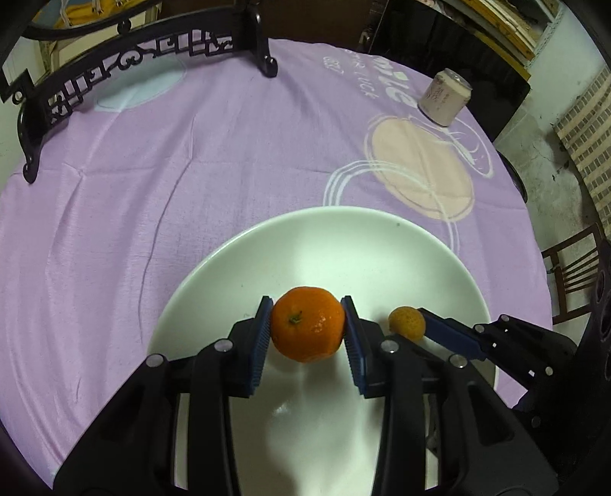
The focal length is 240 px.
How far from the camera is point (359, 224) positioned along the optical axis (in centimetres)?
15.5

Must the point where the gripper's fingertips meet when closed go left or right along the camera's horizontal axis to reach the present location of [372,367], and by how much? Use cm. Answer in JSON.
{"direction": "right", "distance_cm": 2.3}

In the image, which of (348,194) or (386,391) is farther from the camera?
(348,194)

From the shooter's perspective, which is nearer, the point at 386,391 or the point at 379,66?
the point at 386,391

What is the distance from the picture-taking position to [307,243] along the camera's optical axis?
149 millimetres

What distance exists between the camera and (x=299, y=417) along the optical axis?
0.120 metres

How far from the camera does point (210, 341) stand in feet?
0.394

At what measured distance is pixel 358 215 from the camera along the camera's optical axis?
15.3cm

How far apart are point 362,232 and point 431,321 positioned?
7.6cm

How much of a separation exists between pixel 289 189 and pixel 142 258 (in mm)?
128

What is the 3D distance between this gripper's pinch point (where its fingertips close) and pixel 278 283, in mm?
23

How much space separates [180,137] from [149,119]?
67 millimetres

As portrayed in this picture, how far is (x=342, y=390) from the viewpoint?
0.133 metres

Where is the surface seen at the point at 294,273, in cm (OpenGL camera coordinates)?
(-0.7, -2.0, -14.8)

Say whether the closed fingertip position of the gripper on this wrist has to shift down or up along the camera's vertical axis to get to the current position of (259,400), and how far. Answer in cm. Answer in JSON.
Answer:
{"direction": "down", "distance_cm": 6.3}

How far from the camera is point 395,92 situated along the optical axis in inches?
12.28

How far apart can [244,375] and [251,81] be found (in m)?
0.316

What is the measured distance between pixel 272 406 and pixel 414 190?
23.0 centimetres

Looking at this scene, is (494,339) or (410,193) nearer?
(494,339)

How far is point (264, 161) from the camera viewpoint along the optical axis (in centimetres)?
19.6

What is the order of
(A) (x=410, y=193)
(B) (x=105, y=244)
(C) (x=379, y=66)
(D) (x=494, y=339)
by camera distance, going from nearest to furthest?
(D) (x=494, y=339) < (B) (x=105, y=244) < (A) (x=410, y=193) < (C) (x=379, y=66)

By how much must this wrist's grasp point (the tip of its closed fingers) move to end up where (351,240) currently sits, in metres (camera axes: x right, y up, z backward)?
(0.032, 0.036, -0.027)

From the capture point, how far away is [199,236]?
156 millimetres

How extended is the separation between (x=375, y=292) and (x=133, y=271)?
0.577ft

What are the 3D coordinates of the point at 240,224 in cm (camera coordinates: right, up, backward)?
(-4.8, 1.3, -16.7)

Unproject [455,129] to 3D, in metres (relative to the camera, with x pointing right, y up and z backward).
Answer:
(0.255, 0.192, -0.306)

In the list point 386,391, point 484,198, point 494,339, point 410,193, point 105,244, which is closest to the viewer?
point 386,391
